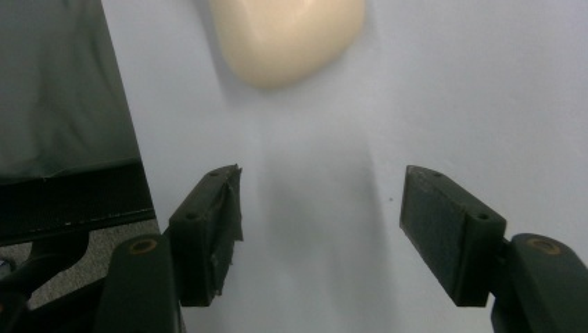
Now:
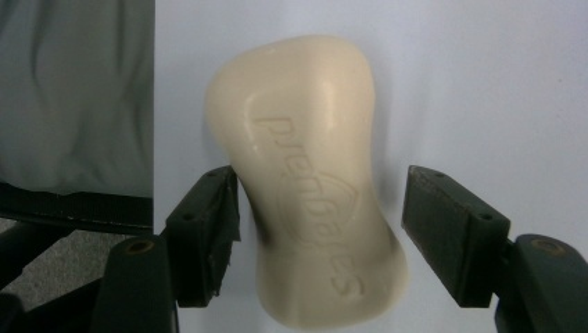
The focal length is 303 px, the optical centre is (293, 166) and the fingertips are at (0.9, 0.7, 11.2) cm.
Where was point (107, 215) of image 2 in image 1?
[103, 210]
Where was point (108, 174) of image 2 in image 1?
[85, 127]
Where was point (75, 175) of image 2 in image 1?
[53, 136]
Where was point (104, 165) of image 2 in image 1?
[78, 115]
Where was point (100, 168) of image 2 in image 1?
[75, 120]
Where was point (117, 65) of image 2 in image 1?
[65, 2]
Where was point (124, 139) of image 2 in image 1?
[90, 79]
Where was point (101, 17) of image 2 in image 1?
out of view
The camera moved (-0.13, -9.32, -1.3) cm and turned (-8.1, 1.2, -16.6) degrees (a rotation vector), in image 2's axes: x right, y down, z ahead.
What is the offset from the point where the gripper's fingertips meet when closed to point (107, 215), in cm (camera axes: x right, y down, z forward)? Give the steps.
Match in image 1: (103, 210)
Lens distortion: small
Corrected for the turn = (103, 210) rotated by (8.1, -1.2, 16.6) degrees = (95, 110)
Shift in y = 110 - 215 = -105 px
Pixels from centre = 110 - 166 = -56 px
Depth = (focal length · move down - pixels from centre · move ahead) / shift = (303 · (-9.32) - (-56) · (-1.3)) / (-105) = (-2823.96 - 72.8) / (-105) = -2896.76 / (-105) = 27.6 cm
Right of the camera ≈ -17.2 cm
Down from the camera ≈ 4.6 cm
Offset = (right, down, depth) - fingertips = (-17.2, 4.6, 27.6) - (0.9, 0.7, 11.2) = (-18.1, 3.9, 16.4) cm
Would closing now pinch that exact spot? no
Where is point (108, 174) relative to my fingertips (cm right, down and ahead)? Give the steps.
Match in image 1: (85, 127)
Lens distortion: small
Corrected for the turn = (85, 127) rotated by (8.1, -1.2, 16.6) degrees = (94, 19)
Shift in y = 19 - 174 = -155 px
Pixels from centre = 19 - 166 = -147 px
Depth = (focal length · move down - pixels from centre · move ahead) / shift = (303 · (-9.32) - (-147) · (-1.3)) / (-155) = (-2823.96 - 191.1) / (-155) = -3015.06 / (-155) = 19.5 cm
Right of the camera = (x - centre x) · depth / focal length = (108 - 293) · 19.5 / 303 = -11.9 cm
Down from the camera = (y - centre y) · depth / focal length = (174 - 166) · 19.5 / 303 = 0.5 cm
Offset = (right, down, depth) - fingertips = (-11.9, 0.5, 19.5) - (0.9, 0.7, 11.2) = (-12.8, -0.2, 8.3) cm
Would closing now pinch that exact spot? no
